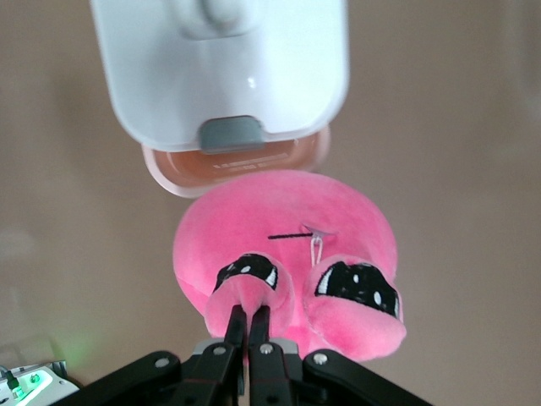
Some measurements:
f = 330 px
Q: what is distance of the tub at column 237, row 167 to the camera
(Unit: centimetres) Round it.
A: The tub at column 237, row 167 sits about 46 cm away.
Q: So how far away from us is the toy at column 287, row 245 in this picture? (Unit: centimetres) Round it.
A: Depth: 20 cm.
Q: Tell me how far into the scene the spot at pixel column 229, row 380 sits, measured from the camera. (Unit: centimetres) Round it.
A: Looks like 11 cm.
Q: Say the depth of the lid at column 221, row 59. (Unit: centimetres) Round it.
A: I'd estimate 30 cm.
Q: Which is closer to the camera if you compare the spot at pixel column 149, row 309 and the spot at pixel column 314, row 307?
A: The nearer one is the spot at pixel column 314, row 307.
